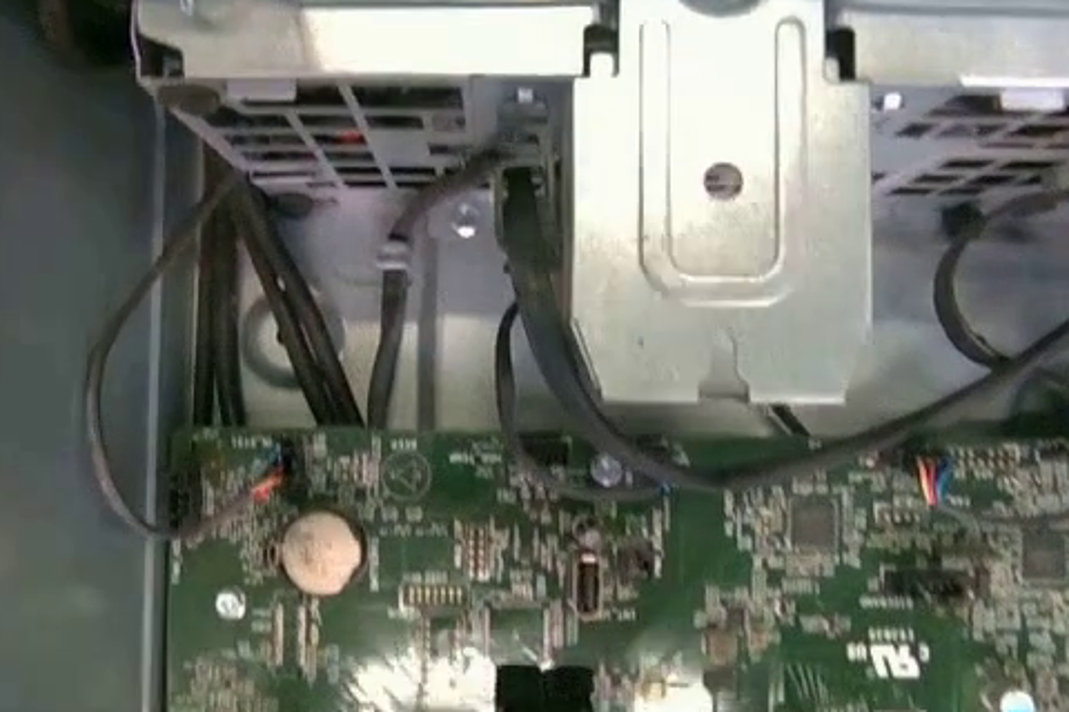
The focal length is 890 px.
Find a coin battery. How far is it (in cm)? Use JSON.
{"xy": [319, 550], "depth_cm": 21.6}
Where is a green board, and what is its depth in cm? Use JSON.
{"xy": [796, 546], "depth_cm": 22.0}
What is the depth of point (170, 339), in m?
0.227
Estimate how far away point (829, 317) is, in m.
0.141
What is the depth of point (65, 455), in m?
0.175
